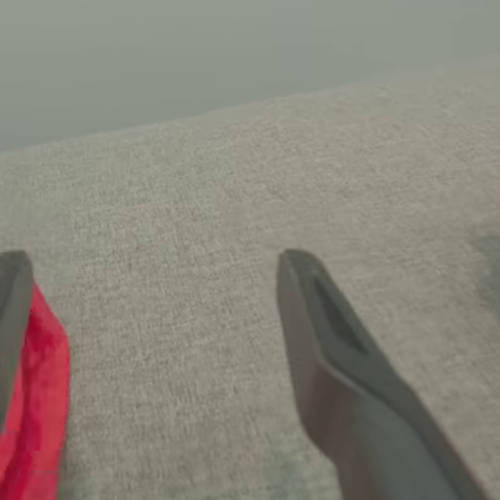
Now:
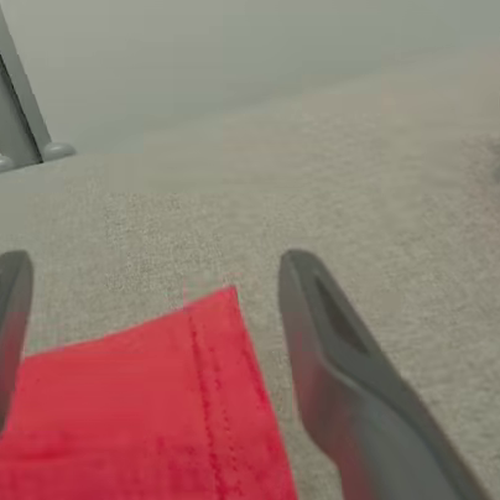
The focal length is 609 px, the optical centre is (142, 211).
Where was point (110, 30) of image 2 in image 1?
out of view
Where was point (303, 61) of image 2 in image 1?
[230, 49]
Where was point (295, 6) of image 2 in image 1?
out of view
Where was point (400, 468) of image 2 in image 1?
on the gripper
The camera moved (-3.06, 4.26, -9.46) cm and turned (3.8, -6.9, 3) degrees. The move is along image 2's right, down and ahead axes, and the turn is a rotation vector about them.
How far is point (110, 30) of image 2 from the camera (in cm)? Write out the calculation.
Same point in image 1: out of view, so can't triangulate
Estimated depth ≈ 63.0 cm
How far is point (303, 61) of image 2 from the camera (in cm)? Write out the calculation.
Same point in image 1: (230, 49)
Lens distortion: small
Corrected for the turn = (230, 49) rotated by (-3.8, 6.9, -3) degrees = (297, 82)
Disparity in y = 82 - 61 = 21 px
Pixels from centre = 82 - 211 = -129 px
Depth = (focal length · move down - pixels from centre · move ahead) / disparity = (609 · 4.26 - (-129) · (-9.46)) / 21 = (2594.34 - 1220.34) / 21 = 1374 / 21 = 65.4 cm
